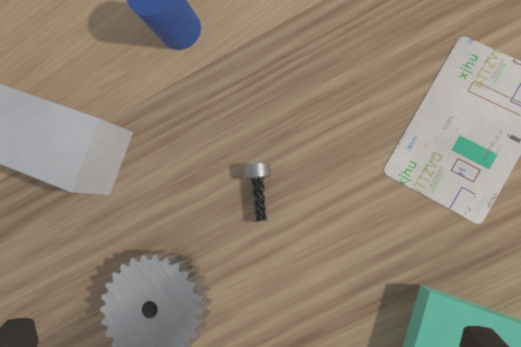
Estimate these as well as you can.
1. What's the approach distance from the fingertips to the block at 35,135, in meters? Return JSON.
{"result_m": 0.129}
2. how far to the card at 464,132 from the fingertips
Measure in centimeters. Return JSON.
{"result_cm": 17.6}
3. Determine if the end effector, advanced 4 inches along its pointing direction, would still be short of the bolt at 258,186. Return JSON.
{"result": true}
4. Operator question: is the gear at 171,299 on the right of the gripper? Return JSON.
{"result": false}
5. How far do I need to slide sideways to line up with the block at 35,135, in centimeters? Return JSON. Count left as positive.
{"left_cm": 11.2}
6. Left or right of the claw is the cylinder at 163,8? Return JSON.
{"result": "left"}
